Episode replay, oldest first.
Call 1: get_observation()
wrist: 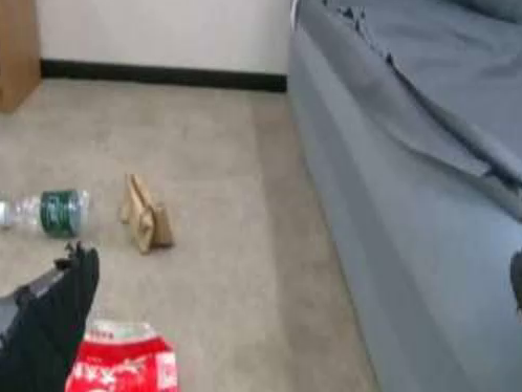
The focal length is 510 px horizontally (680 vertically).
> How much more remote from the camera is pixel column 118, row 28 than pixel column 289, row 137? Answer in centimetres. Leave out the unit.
24
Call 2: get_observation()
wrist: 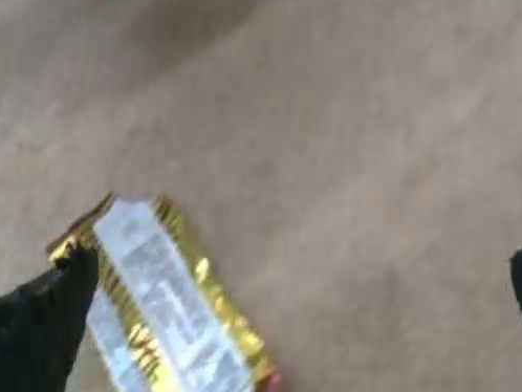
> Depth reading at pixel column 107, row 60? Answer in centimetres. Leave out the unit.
39
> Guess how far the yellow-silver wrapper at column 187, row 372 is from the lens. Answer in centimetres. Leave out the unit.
25
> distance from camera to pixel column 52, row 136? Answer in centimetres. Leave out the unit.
37
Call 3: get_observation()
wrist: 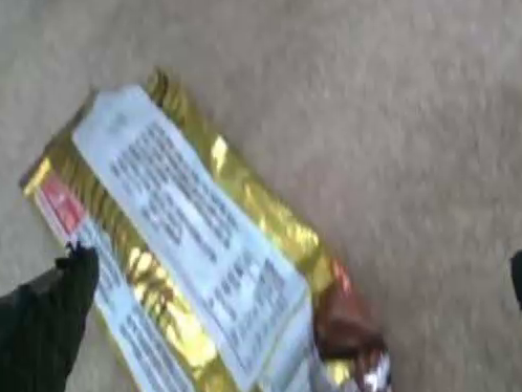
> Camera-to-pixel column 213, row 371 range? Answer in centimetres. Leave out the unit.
16
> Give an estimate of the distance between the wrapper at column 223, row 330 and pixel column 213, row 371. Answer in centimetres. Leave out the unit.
1
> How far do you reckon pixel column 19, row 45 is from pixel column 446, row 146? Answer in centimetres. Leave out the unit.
23
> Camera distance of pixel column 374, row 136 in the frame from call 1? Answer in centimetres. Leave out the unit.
67
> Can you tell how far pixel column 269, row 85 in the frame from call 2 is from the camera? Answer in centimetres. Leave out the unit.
35
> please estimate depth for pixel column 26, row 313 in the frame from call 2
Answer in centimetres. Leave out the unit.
9
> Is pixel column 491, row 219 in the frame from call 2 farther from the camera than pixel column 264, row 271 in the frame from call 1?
nope
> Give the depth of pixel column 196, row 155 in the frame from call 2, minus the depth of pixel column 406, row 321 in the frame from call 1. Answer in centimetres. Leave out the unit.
-25
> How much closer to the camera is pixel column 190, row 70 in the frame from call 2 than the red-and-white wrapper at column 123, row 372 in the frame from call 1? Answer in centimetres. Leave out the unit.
28
